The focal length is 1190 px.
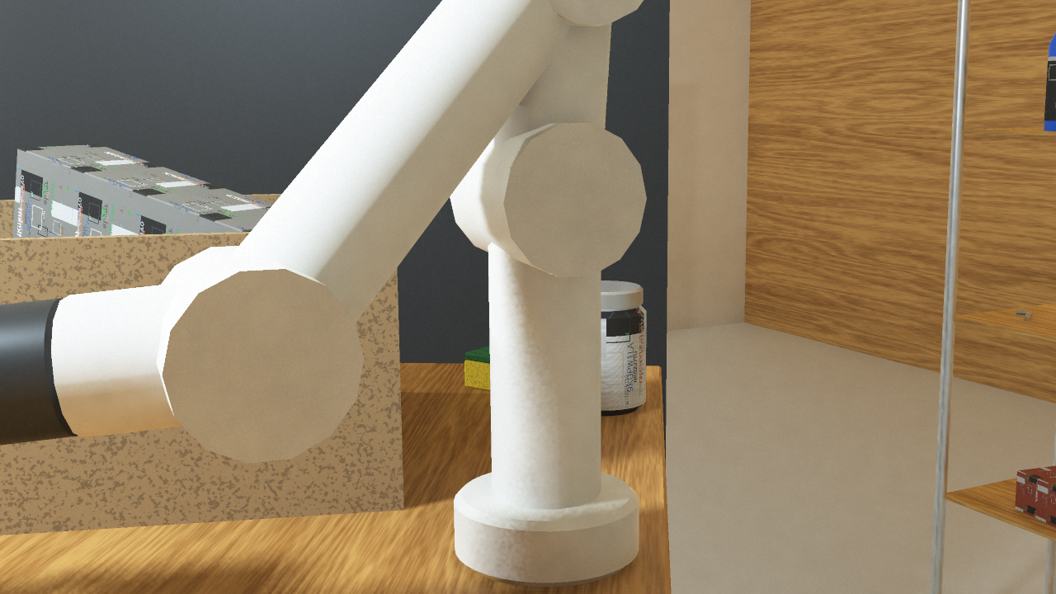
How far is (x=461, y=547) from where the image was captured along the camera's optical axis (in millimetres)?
623

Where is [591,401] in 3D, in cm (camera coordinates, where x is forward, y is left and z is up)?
(61.5, -3.3, -5.4)

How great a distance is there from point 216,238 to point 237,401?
0.802 ft

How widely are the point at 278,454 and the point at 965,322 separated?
1679mm

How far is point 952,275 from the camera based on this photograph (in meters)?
1.94

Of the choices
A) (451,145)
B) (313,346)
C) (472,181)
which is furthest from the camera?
(472,181)

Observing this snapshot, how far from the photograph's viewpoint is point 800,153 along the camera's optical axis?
4813mm

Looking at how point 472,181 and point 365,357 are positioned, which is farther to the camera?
point 365,357

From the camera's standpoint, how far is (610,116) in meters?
1.37

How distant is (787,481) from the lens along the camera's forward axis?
306.3 centimetres

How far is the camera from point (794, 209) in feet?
15.99

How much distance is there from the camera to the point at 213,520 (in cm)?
69.9

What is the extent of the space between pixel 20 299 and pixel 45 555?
0.14 meters

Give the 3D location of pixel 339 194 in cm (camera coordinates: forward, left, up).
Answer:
(49.2, 7.8, 4.3)

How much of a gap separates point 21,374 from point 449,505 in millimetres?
320

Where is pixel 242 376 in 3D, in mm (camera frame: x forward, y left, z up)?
(449, 108, -30)

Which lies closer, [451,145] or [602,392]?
[451,145]

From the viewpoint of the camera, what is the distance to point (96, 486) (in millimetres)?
685

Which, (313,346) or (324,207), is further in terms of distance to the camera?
(324,207)

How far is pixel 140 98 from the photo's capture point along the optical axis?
1.42 metres

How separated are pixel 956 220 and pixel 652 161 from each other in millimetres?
781

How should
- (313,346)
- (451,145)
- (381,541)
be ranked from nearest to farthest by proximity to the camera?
(313,346)
(451,145)
(381,541)

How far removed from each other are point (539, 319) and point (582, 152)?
87 mm
